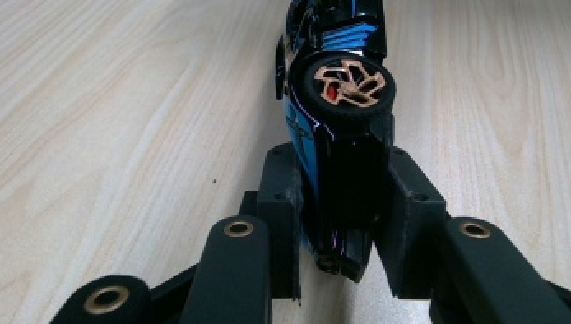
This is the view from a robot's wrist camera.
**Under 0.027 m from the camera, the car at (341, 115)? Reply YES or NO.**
NO

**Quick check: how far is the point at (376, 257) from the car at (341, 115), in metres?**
approximately 0.062 m

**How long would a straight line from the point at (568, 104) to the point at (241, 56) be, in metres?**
approximately 0.170 m

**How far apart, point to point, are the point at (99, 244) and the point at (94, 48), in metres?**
approximately 0.113 m

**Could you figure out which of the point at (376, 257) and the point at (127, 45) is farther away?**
the point at (127, 45)

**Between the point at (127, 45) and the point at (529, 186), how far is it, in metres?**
approximately 0.205 m

